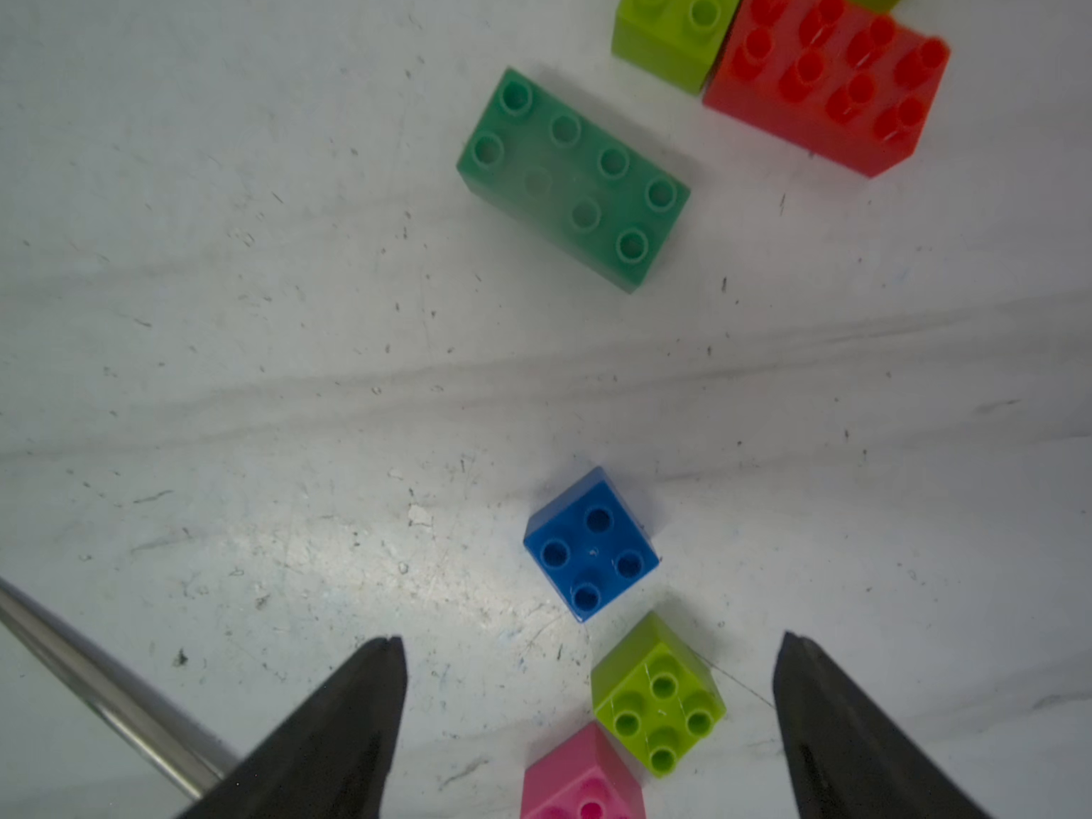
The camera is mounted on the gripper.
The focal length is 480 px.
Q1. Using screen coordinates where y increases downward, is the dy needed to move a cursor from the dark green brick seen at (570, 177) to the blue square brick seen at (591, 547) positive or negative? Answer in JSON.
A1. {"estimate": "positive"}

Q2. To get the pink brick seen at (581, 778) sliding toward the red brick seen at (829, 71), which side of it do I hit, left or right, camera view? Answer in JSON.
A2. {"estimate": "left"}

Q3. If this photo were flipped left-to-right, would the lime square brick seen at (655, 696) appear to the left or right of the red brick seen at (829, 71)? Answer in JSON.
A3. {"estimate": "right"}

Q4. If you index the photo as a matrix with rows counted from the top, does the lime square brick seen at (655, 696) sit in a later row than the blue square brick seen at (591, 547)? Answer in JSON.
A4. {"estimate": "yes"}

